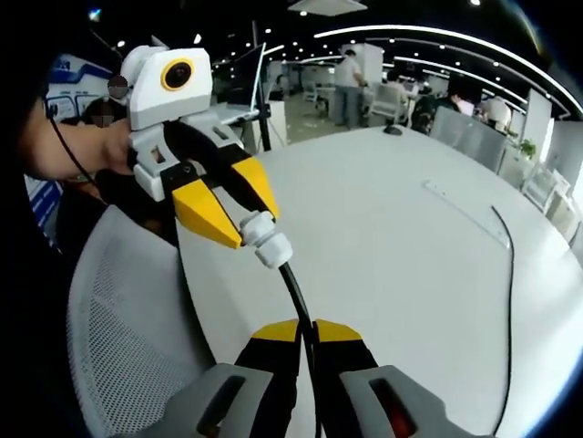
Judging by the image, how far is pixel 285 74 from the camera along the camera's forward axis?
4135mm

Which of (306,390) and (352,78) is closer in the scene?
(306,390)

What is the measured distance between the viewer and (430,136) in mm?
800

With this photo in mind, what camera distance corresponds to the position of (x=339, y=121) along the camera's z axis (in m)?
3.106

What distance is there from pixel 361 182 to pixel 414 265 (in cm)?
25.1

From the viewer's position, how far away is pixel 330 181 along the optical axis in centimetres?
45.4

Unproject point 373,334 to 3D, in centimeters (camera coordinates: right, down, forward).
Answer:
(9.1, 13.1, 19.9)

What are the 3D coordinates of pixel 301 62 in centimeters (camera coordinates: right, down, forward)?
(5.0, -451.6, 385.9)

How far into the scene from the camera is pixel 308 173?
485 millimetres

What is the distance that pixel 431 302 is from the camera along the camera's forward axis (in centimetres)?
21.6

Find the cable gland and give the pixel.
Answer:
(265, 239)

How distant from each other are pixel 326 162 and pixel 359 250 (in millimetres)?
325

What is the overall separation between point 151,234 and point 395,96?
10.165 feet

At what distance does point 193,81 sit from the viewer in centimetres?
10.6

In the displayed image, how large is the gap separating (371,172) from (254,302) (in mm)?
433

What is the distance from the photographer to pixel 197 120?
0.132 m

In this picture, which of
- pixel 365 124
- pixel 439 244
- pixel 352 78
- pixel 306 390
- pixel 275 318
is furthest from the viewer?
pixel 365 124

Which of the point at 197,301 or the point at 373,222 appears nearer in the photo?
the point at 197,301
